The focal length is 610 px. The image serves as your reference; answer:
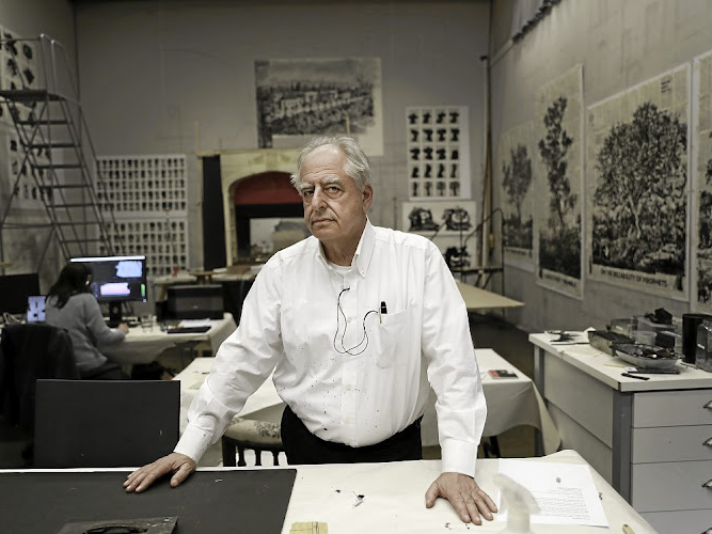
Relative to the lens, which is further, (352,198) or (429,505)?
(352,198)

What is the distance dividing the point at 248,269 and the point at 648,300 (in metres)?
5.31

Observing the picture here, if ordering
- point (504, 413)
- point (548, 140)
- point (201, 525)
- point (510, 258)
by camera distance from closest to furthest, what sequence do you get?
point (201, 525)
point (504, 413)
point (548, 140)
point (510, 258)

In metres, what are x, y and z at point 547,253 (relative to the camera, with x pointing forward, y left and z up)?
(6.52, -2.04, 0.14)

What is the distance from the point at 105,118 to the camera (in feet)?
29.3

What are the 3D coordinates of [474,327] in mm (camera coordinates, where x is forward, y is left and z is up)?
(8043, -1559, -794)

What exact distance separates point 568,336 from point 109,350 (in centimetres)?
318

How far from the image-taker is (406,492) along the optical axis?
151cm

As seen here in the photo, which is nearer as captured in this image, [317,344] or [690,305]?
[317,344]

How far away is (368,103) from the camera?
9000mm

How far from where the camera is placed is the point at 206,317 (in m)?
5.02

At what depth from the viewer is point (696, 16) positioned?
3746mm

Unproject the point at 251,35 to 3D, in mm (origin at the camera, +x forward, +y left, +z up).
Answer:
(8879, 1522, 3362)

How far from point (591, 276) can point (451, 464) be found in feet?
14.0

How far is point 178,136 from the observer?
8962mm

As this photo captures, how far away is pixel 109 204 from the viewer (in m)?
8.93

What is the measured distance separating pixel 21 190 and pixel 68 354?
4456mm

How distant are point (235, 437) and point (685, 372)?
1916 mm

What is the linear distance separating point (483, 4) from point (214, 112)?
4.23 meters

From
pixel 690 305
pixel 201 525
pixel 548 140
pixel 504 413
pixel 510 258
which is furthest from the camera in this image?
pixel 510 258

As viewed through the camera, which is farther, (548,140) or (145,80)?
(145,80)

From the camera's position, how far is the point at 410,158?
9080 mm

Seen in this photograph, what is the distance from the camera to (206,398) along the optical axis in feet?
5.68
